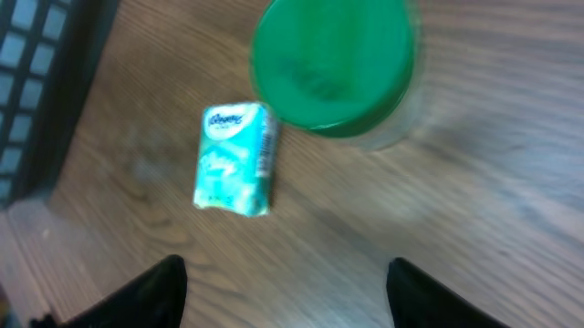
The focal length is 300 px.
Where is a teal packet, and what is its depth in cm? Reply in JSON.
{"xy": [240, 126], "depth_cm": 19.4}
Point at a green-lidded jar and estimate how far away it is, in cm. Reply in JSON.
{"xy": [335, 69], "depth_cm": 10.8}
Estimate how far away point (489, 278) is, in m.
0.152
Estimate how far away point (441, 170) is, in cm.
16.6
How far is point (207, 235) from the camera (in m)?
0.241
